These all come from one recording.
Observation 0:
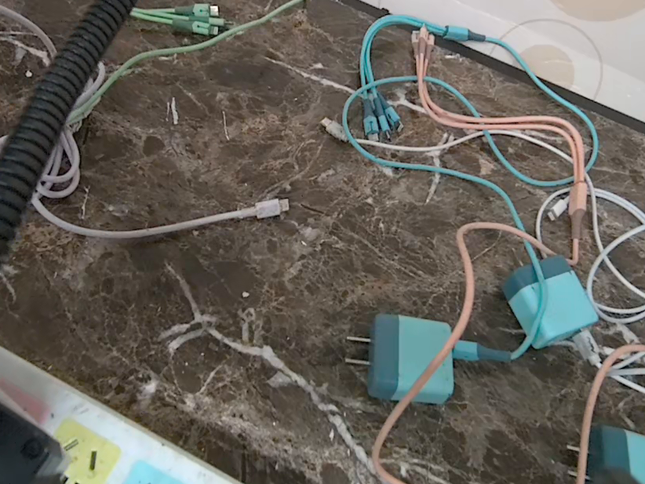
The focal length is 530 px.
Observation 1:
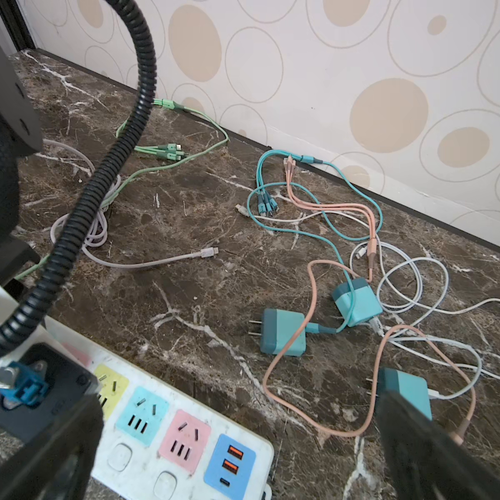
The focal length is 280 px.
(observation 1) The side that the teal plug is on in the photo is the right.
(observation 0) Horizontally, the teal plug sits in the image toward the right.
